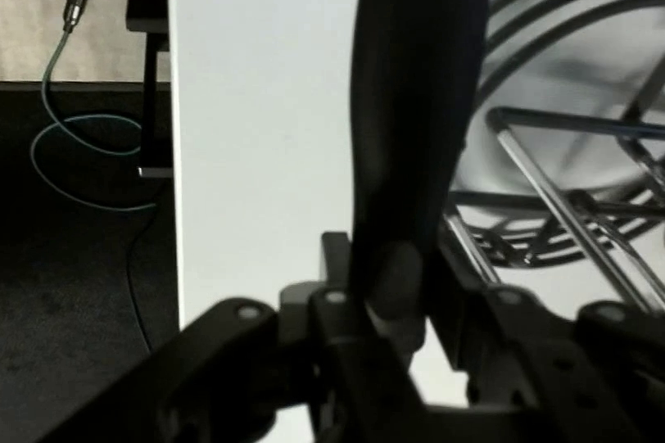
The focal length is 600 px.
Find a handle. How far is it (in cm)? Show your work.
Pixel: (422, 5)
Opposite edges: (351, 106), (469, 119)
Size in pixels = sqrt((469 - 351)^2 + (119 - 106)^2) = 119 px
True size: about 2.8 cm
Distance = focal length * true size / size in pixels = 600 * 2.8 / 119 = 14.1 cm
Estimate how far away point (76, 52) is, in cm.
113.3
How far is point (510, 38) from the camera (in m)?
0.256
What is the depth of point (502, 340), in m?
0.109
